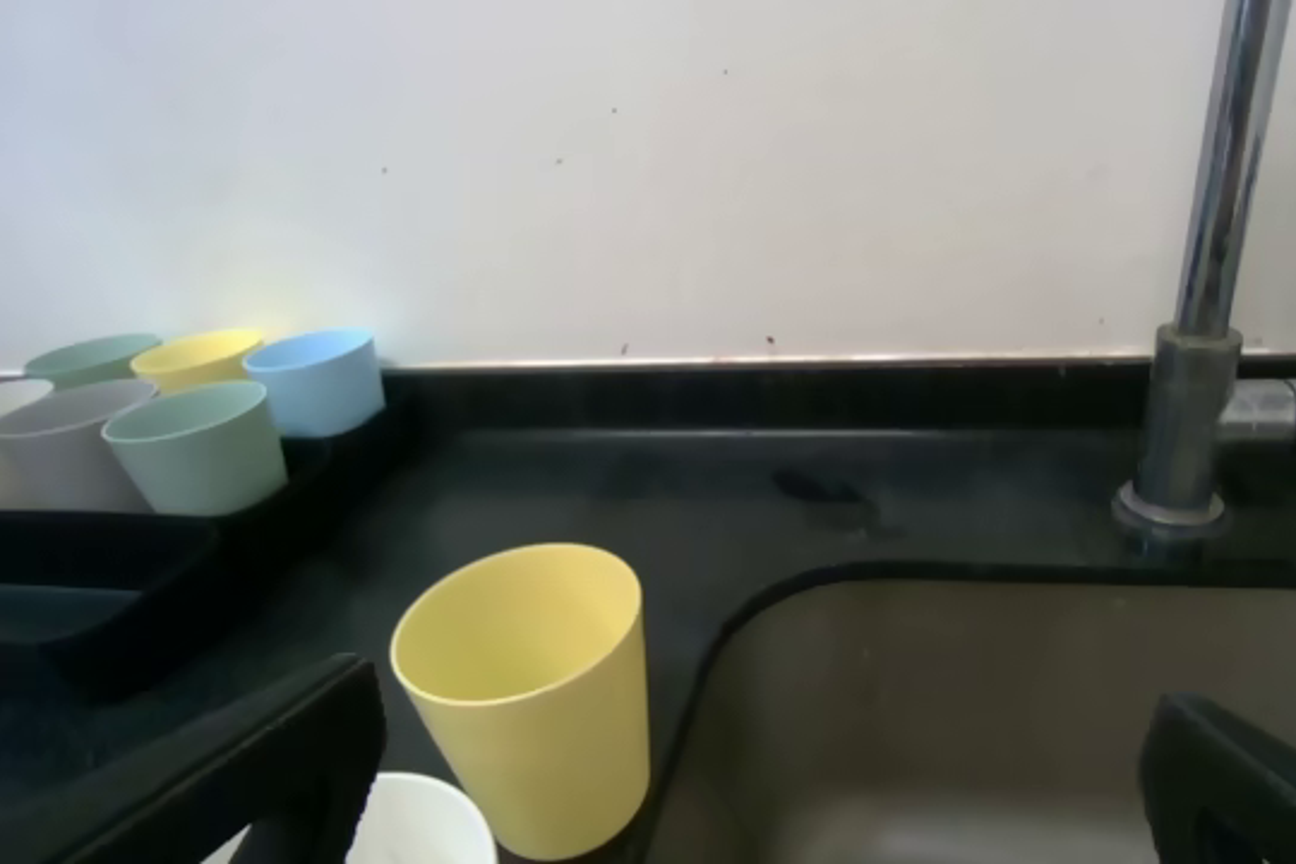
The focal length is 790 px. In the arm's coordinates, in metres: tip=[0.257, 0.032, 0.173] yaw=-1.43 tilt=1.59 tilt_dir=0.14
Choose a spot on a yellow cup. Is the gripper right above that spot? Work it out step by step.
Yellow cup: at (517, 639)
Spot straight below the gripper: below the picture
Offset right in the picture ≈ -0.100 m
Offset up in the picture ≈ 0.140 m
Picture right, in the arm's axes = (cos(yaw), sin(yaw)) = (cos(-1.43), sin(-1.43)) = (0.140, -0.990)
Picture up, in the arm's axes = (-sin(yaw), cos(yaw)) = (0.990, 0.140)
Move = offset right · picture right + offset up · picture up = -0.100 · (0.140, -0.990) + 0.140 · (0.990, 0.140) = (0.125, 0.119) m
Goal = tip + move = (0.257, 0.032) + (0.125, 0.119) = (0.382, 0.151) m
Length of the move = √(0.125² + 0.119²) = 0.173 m
Lined up (within 0.02 m)? 0.173 ≥ 0.02, so no
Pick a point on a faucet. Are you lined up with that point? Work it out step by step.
Faucet: at (1210, 409)
Spot straight below the gripper: below the picture
Offset right in the picture ≈ 0.186 m
Offset up in the picture ≈ 0.249 m
Picture right, in the arm's axes = (cos(yaw), sin(yaw)) = (cos(-1.43), sin(-1.43)) = (0.140, -0.990)
Picture up, in the arm's axes = (-sin(yaw), cos(yaw)) = (0.990, 0.140)
Move = offset right · picture right + offset up · picture up = 0.186 · (0.140, -0.990) + 0.249 · (0.990, 0.140) = (0.273, -0.149) m
Goal = tip + move = (0.257, 0.032) + (0.273, -0.149) = (0.530, -0.117) m
Length of the move = √(0.273² + (-0.149)²) = 0.311 m
Lined up (within 0.02 m)? 0.311 ≥ 0.02, so no
